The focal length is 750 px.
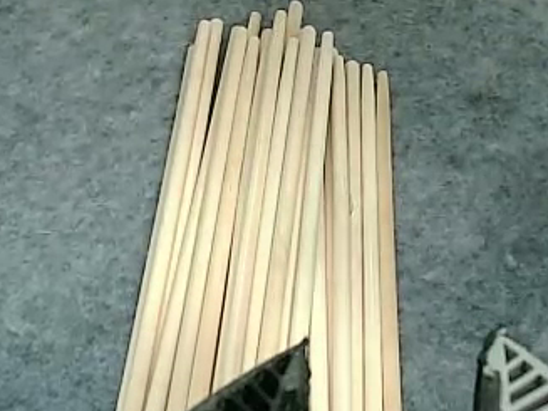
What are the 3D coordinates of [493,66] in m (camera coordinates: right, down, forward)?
(0.084, -0.053, 0.286)

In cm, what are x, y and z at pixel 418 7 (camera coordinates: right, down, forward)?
(5.8, -8.0, 30.6)

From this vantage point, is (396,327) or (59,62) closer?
(396,327)

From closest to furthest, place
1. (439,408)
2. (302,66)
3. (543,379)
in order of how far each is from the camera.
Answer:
1. (543,379)
2. (439,408)
3. (302,66)

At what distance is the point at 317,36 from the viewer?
11.83 inches

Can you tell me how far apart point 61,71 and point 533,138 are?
0.178m

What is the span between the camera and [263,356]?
0.715 ft

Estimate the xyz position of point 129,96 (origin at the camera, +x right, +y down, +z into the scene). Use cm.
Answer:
(-5.3, -4.0, 29.0)

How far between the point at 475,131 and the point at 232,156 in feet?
0.287

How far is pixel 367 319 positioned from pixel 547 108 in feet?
0.363

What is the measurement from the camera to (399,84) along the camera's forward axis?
0.936 feet

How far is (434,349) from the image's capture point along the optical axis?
224 millimetres

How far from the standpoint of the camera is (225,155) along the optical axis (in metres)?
0.262

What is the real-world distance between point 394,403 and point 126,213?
110mm

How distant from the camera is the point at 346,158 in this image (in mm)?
259

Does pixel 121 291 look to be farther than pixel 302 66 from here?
No

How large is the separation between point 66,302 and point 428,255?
11.6 cm

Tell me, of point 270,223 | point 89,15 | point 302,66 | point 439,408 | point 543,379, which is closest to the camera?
point 543,379

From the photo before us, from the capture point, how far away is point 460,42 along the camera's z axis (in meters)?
0.295

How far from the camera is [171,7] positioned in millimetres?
315

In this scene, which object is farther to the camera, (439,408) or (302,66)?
(302,66)

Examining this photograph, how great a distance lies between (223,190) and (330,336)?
0.206 feet

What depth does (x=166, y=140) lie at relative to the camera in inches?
10.91
